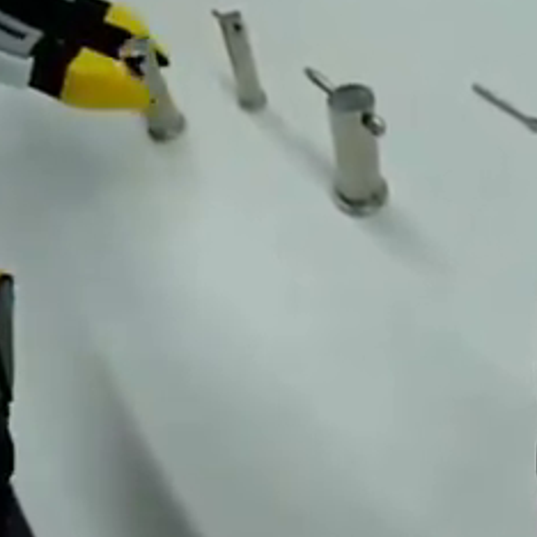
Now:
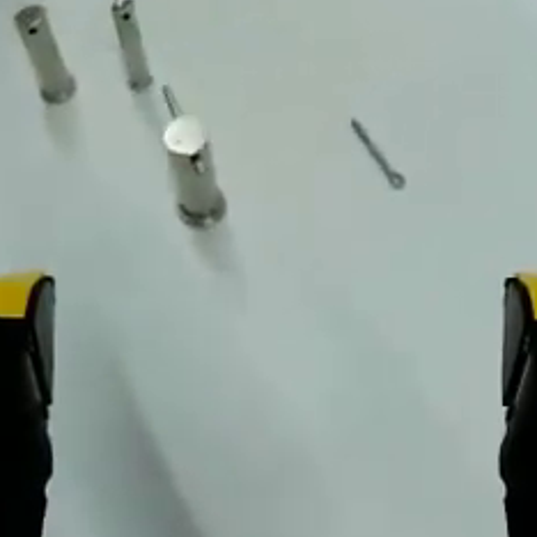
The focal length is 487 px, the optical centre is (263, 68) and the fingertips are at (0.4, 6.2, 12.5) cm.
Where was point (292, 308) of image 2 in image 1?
[484, 262]
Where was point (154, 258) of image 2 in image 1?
[326, 252]
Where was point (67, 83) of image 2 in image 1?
[177, 120]
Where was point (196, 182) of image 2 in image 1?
[366, 154]
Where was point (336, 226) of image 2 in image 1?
[496, 177]
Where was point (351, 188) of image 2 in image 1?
[495, 141]
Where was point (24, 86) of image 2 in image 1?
[131, 130]
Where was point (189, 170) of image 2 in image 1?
[363, 139]
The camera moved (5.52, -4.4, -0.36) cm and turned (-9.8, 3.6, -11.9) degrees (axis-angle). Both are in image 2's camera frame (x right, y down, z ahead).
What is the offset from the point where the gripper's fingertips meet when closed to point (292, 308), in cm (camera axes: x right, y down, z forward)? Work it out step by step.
Same point in image 1: (484, 262)
Lens distortion: too large to triangulate
Estimated depth ≈ 20.9 cm
Right of the camera ≈ 1.3 cm
Down from the camera ≈ 11.3 cm
Offset = (right, down, depth) − fingertips = (1.3, 11.3, 20.9) − (0.4, 6.2, 12.5) = (0.9, 5.1, 8.4) cm
Between the fingers? no
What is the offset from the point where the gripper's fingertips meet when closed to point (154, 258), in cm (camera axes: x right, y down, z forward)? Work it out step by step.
Same point in image 1: (326, 252)
Lens distortion: too large to triangulate
Estimated depth ≈ 22.5 cm
Right of the camera ≈ -5.4 cm
Down from the camera ≈ 9.4 cm
Offset = (right, down, depth) − fingertips = (-5.4, 9.4, 22.5) − (0.4, 6.2, 12.5) = (-5.8, 3.2, 10.0) cm
Between the fingers? no
